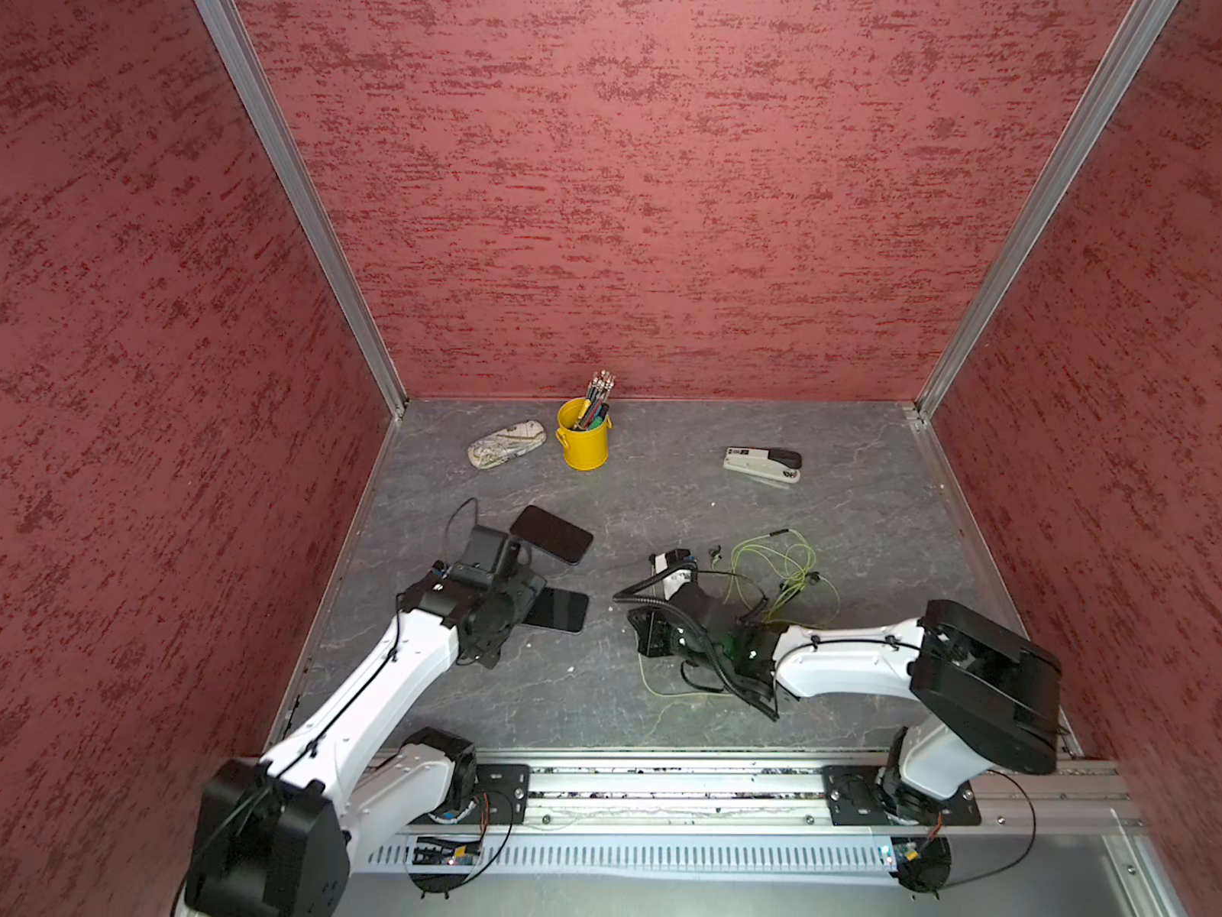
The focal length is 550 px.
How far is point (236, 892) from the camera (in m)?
0.401
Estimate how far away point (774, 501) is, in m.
1.082
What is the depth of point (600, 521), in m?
1.046
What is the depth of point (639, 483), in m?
1.103
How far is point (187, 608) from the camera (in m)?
0.690
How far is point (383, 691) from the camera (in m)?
0.482
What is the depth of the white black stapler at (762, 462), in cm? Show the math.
Actual size: about 14.9 cm
Endpoints: (724, 454), (800, 469)
Size in the image = sqrt((800 - 724)^2 + (469 - 454)^2) = 77 px
Depth = focal length * actual size / size in the image = 550 * 14.9 / 77 = 106.4 cm
